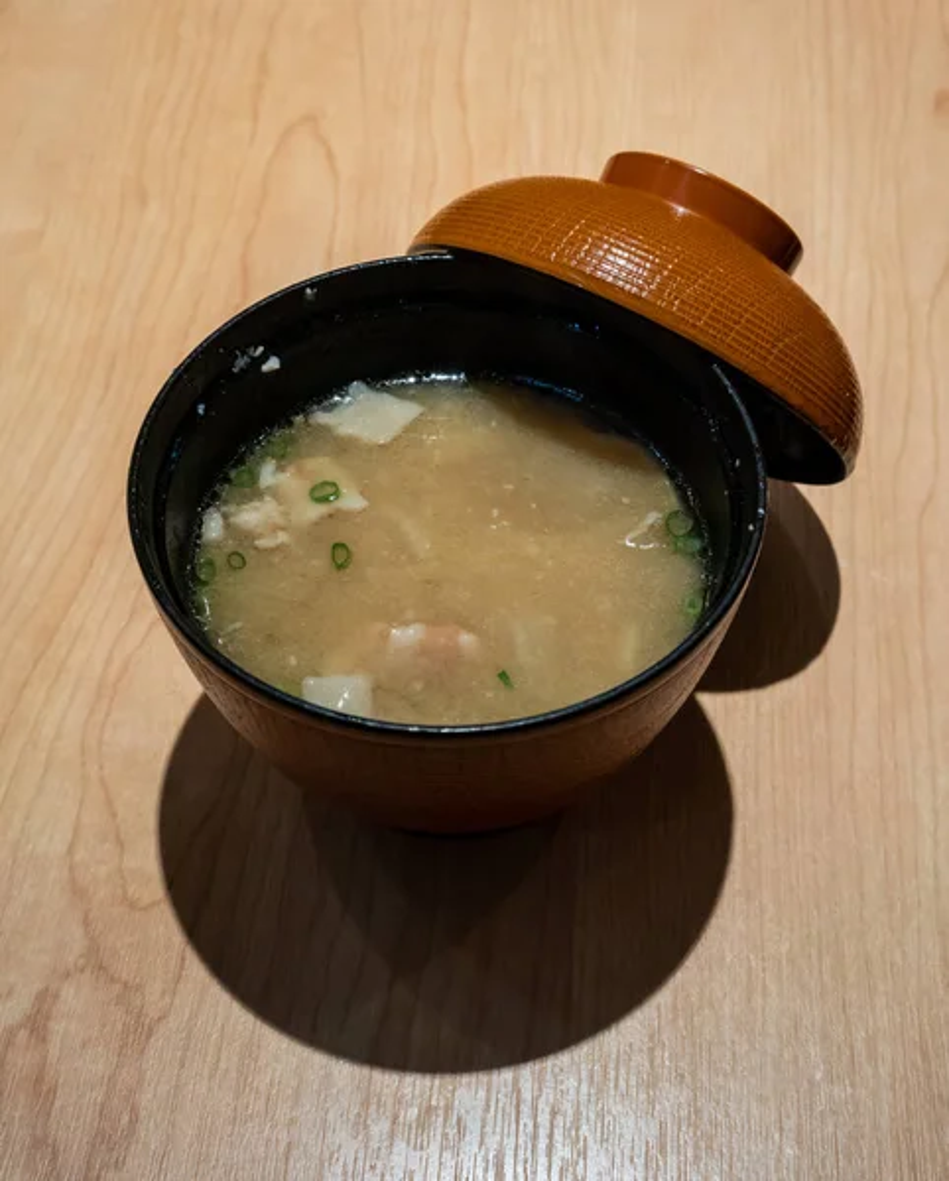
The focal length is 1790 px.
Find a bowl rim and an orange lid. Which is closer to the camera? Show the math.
Bowl rim: pixel (404, 729), depth ~ 29.6 cm
Orange lid: pixel (688, 286), depth ~ 35.2 cm
Comparison: 29.6 < 35.2
Closer: bowl rim
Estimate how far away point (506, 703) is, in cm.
34.3
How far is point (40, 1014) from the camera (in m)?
0.339
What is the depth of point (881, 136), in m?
0.495
